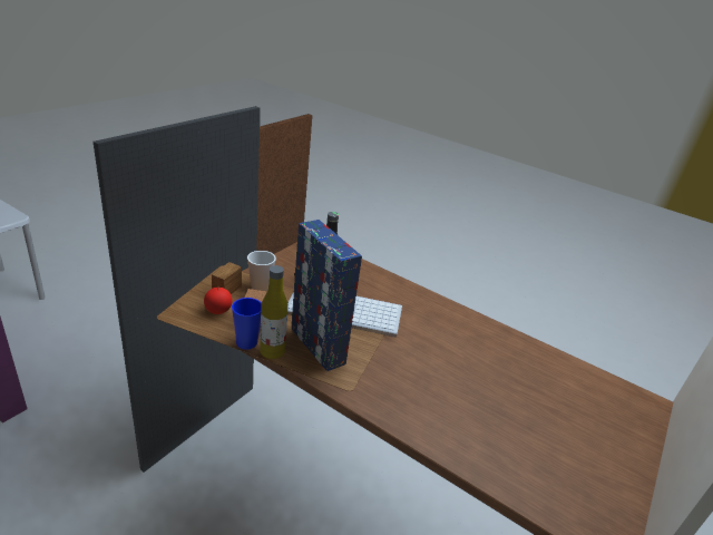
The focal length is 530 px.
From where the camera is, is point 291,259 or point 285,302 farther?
point 291,259

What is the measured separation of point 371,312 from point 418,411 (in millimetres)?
336

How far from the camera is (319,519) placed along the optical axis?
187.2cm

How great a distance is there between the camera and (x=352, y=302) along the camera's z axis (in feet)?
3.79

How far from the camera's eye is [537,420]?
3.873 ft

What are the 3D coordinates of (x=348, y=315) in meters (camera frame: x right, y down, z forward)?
(-0.018, 0.107, 1.170)

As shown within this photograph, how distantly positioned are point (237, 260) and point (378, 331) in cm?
75.7

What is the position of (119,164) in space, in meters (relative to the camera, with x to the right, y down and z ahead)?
(-0.608, -0.265, 1.361)

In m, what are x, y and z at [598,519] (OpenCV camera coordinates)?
(0.451, 0.470, 0.986)

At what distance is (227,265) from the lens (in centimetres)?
143.5

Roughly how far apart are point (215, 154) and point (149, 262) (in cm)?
38.1

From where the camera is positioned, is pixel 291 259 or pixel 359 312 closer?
pixel 359 312

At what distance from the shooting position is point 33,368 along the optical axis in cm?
230.6

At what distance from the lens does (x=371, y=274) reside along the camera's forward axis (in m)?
1.61

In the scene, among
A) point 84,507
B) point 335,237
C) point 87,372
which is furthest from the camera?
point 87,372

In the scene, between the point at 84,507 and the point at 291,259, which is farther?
the point at 84,507

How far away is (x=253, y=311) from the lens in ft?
4.15

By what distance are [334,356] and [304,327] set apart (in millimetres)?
113

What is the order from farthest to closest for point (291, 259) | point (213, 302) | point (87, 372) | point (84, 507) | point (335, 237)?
point (87, 372) > point (84, 507) > point (291, 259) > point (213, 302) > point (335, 237)

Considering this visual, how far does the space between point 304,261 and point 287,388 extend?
1326mm

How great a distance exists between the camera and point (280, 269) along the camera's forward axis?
1.15m

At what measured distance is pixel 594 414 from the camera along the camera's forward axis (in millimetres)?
1220

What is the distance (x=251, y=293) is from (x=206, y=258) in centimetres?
50.8
